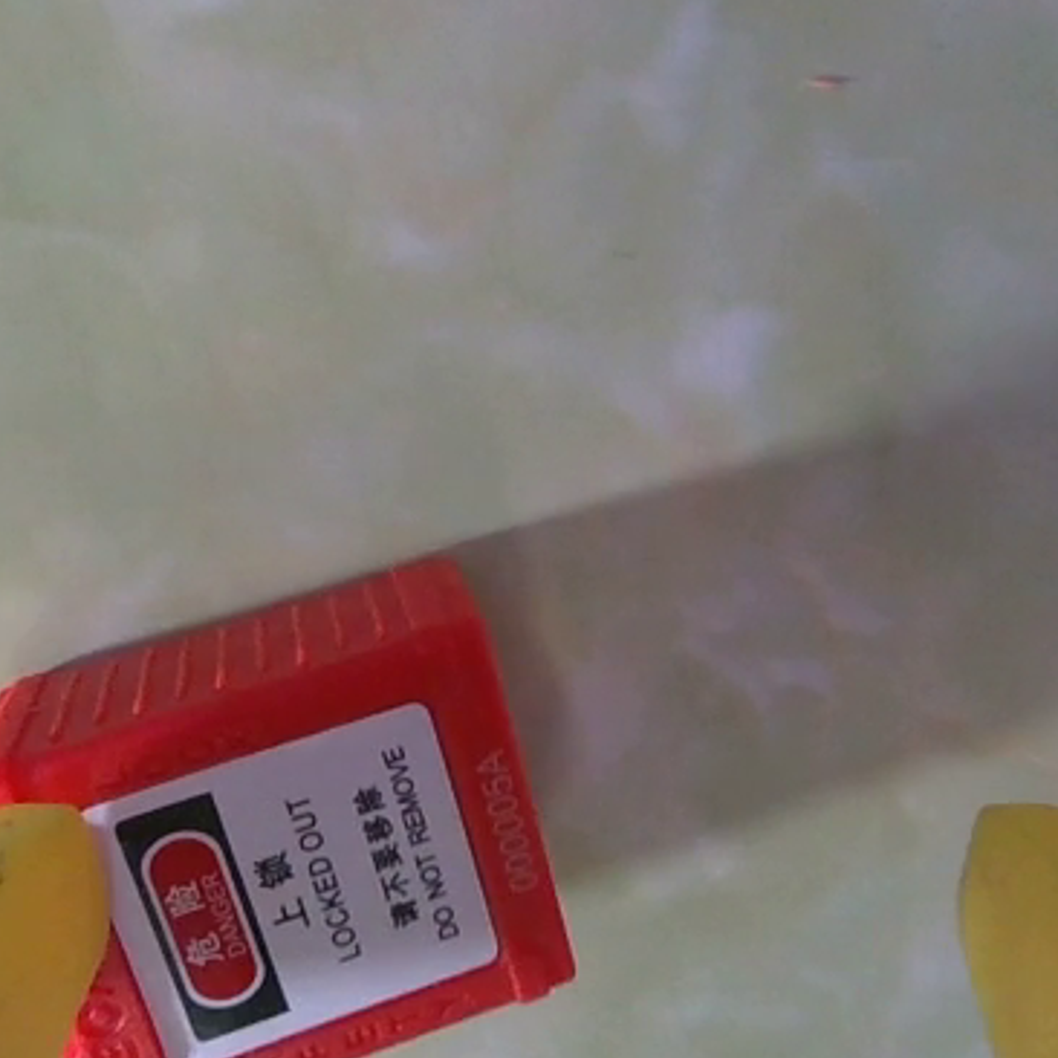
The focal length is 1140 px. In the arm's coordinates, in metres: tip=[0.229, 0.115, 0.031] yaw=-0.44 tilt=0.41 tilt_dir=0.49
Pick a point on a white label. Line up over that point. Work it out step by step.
White label: pixel (293, 883)
Going straight down, the gripper lands at: (508, 762)
Gap right in the image ≈ -0.019 m
Gap up in the image ≈ -0.009 m
Image right, in the arm's axes = (cos(yaw), sin(yaw)) = (cos(-0.44), sin(-0.44)) = (0.905, -0.426)
Image up, in the arm's axes = (-sin(yaw), cos(yaw)) = (0.426, 0.905)
Move = gap right * image right + gap up * image up = -0.019 * (0.905, -0.426) + (-0.009) * (0.426, 0.905) = (-0.021, 0.000) m
Goal = tip + move = (0.229, 0.115) + (-0.021, 0.000) = (0.208, 0.115) m
Length of the move = sqrt((-0.021)^2 + 0.000^2) = 0.021 m
Lined up already (within 0.02 m)? 0.021 >= 0.02, so no
